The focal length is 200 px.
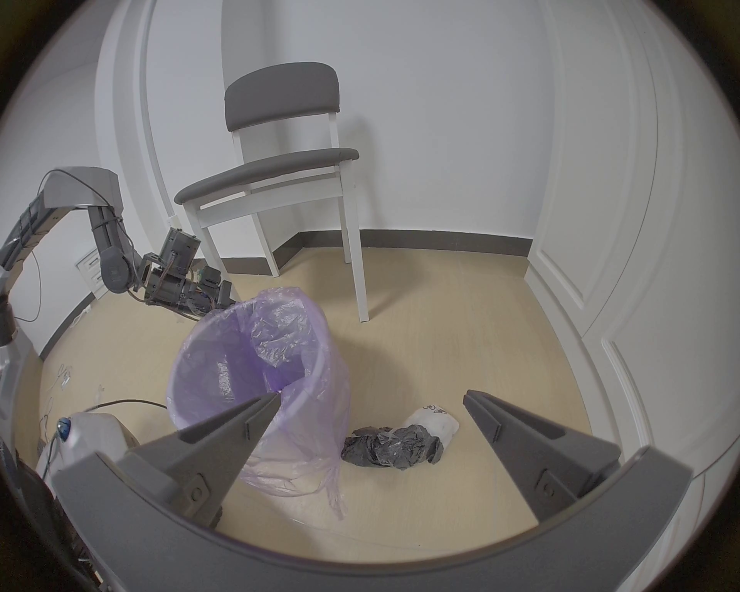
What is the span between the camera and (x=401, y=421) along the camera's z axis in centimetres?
35.1

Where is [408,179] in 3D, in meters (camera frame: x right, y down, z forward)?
(0.161, -0.483, 0.751)

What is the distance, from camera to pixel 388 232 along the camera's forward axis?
2.986ft

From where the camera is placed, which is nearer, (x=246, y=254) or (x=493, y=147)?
(x=493, y=147)

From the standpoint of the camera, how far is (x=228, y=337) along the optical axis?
0.27 metres

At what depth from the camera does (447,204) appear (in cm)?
77.7

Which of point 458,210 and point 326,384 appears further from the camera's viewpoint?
point 458,210

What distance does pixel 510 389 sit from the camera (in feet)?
1.20

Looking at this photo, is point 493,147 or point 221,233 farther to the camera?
point 221,233

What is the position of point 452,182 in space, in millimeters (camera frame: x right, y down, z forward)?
(340, -464, 716)

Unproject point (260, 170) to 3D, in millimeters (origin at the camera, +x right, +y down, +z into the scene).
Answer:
(-191, -221, 288)

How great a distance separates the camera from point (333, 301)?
0.66 m

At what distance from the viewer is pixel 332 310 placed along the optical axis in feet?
2.05

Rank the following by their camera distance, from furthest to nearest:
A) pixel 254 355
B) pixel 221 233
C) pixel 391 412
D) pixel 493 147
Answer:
pixel 221 233
pixel 493 147
pixel 391 412
pixel 254 355

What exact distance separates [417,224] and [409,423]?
2.613 ft

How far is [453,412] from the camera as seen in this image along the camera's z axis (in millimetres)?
352

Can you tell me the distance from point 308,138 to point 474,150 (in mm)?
691

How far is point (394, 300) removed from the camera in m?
0.65

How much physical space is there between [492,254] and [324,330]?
91.1cm

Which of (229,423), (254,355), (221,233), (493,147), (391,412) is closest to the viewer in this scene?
(229,423)

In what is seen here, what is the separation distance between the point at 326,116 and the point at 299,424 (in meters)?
0.99

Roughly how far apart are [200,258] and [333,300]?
2.939ft

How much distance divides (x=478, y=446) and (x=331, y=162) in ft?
1.92
